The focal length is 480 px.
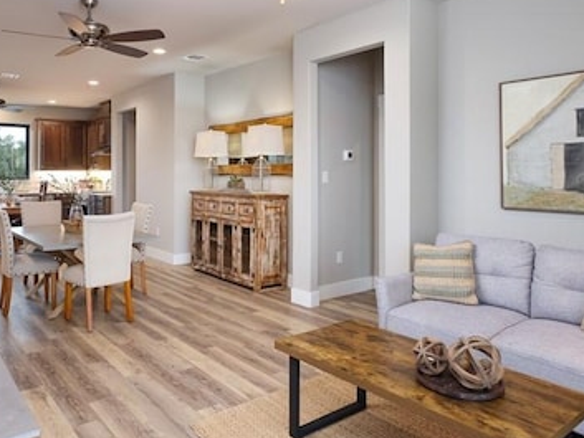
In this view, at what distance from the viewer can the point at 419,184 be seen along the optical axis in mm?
3845

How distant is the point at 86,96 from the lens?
26.4 ft

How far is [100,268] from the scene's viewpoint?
149 inches

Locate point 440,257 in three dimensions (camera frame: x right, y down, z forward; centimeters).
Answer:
(96, 23, 337)

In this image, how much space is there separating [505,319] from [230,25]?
322 cm

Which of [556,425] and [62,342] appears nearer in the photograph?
[556,425]

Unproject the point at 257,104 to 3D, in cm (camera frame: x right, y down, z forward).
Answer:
(-45, -142, 585)

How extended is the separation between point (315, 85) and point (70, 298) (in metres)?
2.91

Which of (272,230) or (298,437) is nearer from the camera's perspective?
(298,437)

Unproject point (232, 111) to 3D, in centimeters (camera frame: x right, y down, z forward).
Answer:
(-80, -143, 622)

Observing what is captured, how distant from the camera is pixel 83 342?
357cm

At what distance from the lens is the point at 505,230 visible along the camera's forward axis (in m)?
3.72

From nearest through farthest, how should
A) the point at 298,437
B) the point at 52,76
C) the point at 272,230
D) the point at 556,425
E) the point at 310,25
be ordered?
1. the point at 556,425
2. the point at 298,437
3. the point at 310,25
4. the point at 272,230
5. the point at 52,76

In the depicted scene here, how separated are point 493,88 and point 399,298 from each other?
5.64 ft

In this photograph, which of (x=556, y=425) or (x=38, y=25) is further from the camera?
(x=38, y=25)

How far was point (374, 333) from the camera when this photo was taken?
2632 millimetres

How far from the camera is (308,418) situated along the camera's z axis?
8.67 feet

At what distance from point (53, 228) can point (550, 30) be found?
4.56 meters

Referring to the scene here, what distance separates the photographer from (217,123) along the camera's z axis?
650 cm

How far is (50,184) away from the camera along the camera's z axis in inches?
356

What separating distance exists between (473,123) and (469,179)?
17.0 inches

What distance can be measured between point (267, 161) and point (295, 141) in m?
1.04

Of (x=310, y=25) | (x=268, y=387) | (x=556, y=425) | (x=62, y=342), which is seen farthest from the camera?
(x=310, y=25)
